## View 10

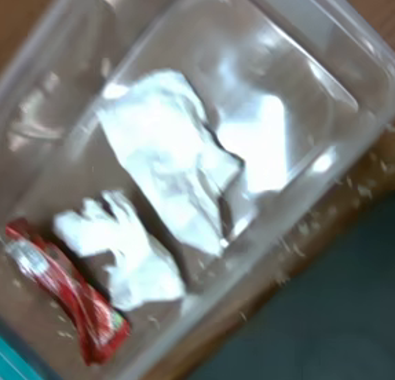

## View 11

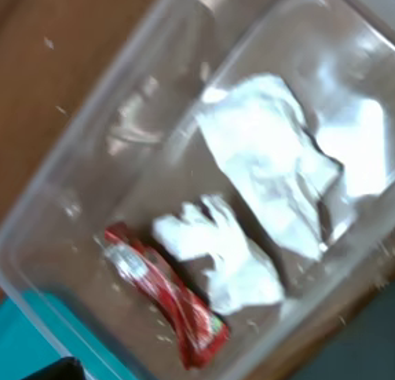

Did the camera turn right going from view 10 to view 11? no
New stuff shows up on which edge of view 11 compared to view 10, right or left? left
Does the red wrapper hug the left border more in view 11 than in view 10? no
